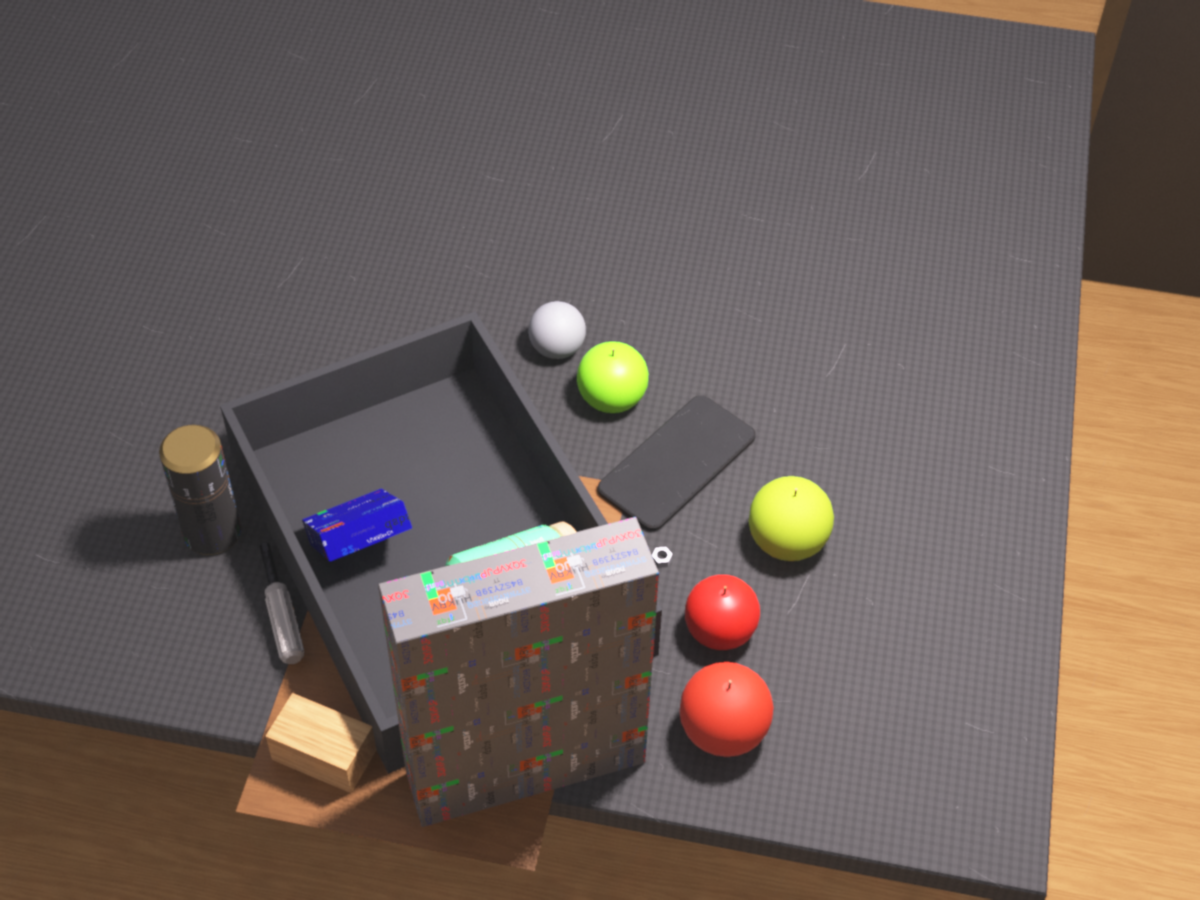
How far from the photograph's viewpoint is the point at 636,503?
5.636ft

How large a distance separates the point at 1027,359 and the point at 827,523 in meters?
0.333

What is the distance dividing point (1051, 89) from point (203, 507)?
1.085 metres

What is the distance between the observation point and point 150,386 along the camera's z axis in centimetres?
180.6

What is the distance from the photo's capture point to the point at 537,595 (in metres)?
1.316

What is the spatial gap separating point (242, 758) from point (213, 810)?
0.074 metres

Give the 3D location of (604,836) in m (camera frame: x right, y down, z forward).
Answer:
(0.005, 0.459, 2.178)

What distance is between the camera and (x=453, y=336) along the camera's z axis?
1.770 meters

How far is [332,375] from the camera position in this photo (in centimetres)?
172.8

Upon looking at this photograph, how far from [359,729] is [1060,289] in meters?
0.870

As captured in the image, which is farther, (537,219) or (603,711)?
(537,219)

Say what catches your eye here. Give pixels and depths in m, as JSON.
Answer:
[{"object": "block", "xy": [321, 743], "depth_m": 1.523}, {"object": "nut", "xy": [662, 552], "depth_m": 1.690}]

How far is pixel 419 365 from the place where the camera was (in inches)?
70.00

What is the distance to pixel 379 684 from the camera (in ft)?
5.257

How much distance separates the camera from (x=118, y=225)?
1.938 meters

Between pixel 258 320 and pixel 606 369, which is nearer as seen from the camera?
pixel 606 369

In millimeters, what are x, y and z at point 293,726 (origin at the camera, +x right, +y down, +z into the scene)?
(-256, 231, 1533)
